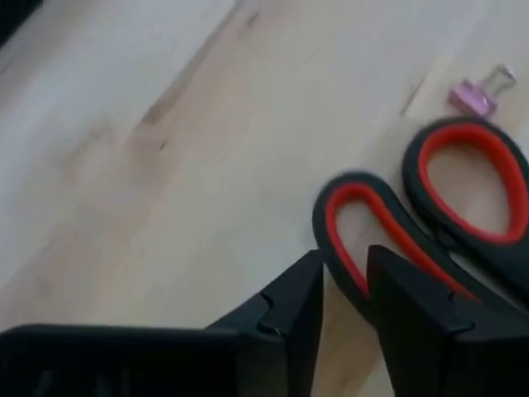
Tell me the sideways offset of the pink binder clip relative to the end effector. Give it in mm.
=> right 50
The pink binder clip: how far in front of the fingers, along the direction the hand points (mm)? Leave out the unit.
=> 39
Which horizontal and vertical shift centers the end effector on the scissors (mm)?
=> right 53 / up 3
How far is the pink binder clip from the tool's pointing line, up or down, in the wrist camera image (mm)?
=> up 47
